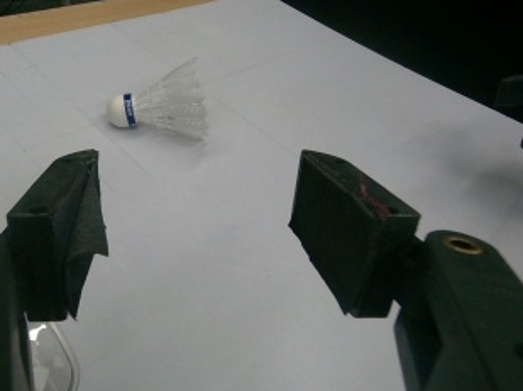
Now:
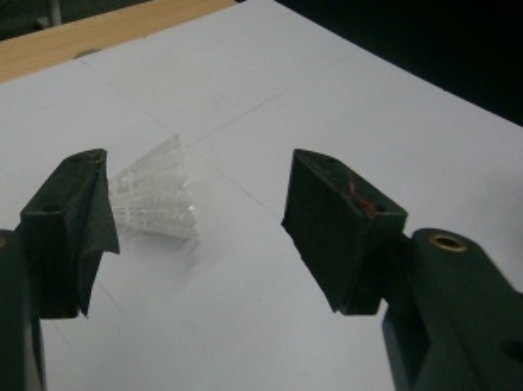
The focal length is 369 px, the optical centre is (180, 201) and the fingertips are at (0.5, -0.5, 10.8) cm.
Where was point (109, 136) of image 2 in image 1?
[136, 75]
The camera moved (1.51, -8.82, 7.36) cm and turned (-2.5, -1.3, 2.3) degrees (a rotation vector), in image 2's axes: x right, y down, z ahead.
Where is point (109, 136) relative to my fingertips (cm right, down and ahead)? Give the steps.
Same point in image 1: (136, 75)
Lens distortion: small
With the camera's turn undone = (136, 75) rotated by (2.5, 1.3, -2.3) degrees = (138, 59)
Disparity in y = 59 - 136 = -77 px
Pixels from centre = 59 - 201 = -142 px
Depth = (focal length × move down - pixels from centre × move ahead) / disparity = (369 × (-8.82) - (-142) × 7.36) / (-77) = (-3254.58 - (-1045.12)) / (-77) = -2209.46 / (-77) = 28.7 cm
Right of the camera = (x - centre x) × depth / focal length = (109 - 180) × 28.7 / 369 = -5.5 cm
Down from the camera = (y - centre y) × depth / focal length = (136 - 201) × 28.7 / 369 = -5.1 cm
From the fingertips = (right, down, depth) - fingertips = (-5.5, -5.1, 28.7) - (0.5, -0.5, 10.8) = (-6.0, -4.6, 17.9) cm
Between the fingers? no
